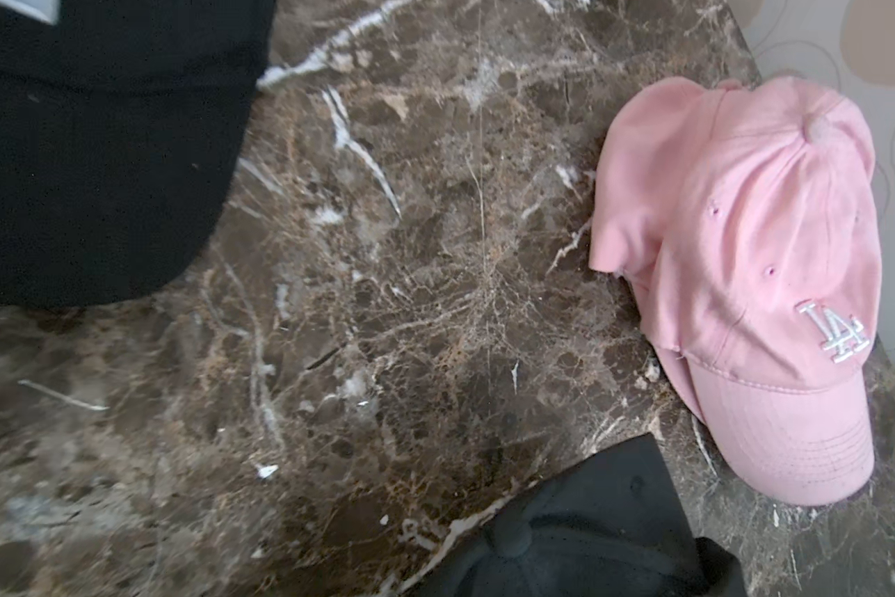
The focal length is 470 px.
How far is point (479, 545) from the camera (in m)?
0.157
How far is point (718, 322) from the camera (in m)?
0.270
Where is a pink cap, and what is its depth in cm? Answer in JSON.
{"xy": [733, 220], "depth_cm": 25.7}
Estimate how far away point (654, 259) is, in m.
0.286
